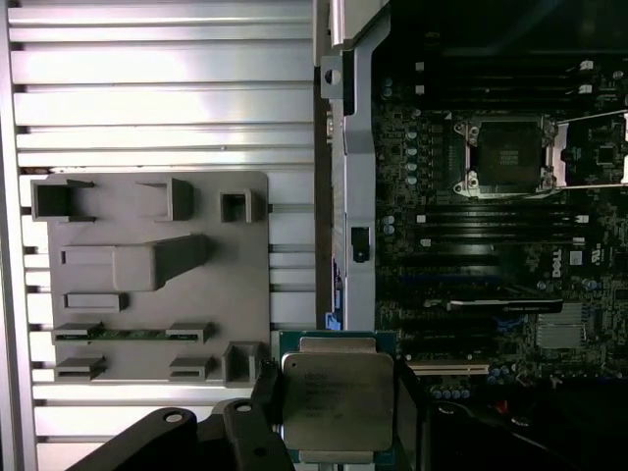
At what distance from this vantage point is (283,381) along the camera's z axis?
0.143 meters

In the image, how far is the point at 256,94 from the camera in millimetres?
372

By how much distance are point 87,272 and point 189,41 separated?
24.4cm

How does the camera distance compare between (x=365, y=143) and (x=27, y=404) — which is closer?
(x=365, y=143)

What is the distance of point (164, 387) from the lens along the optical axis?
394 millimetres

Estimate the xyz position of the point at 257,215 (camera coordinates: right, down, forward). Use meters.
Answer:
(-0.052, -0.026, 0.373)

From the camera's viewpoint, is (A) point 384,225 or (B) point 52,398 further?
(B) point 52,398

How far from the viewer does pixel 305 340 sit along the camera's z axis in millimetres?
147

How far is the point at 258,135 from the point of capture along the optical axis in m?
0.375

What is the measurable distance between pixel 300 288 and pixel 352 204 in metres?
0.188

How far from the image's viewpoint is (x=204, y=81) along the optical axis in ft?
1.220

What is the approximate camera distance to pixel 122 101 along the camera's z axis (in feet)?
1.229

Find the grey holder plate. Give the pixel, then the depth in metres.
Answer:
(157, 279), 0.245 metres

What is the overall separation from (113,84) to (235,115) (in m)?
0.123

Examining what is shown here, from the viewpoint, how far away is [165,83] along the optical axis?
0.373 metres

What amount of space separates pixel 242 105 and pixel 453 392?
34.0 centimetres

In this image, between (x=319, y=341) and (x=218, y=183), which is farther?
(x=218, y=183)

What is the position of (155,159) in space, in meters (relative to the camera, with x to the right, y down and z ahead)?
(-0.153, -0.082, 0.378)
